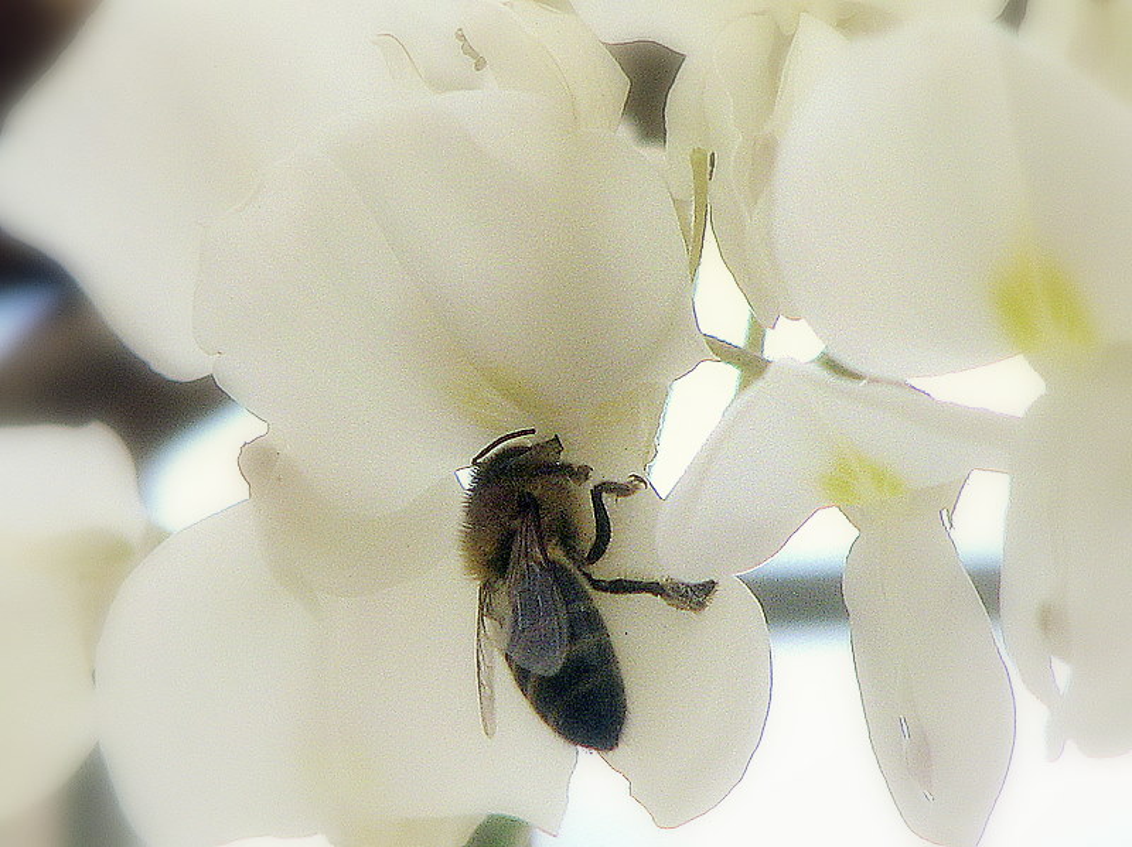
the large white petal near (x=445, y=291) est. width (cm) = 1.7
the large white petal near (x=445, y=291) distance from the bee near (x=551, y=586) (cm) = 1.9
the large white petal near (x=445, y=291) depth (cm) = 7.7
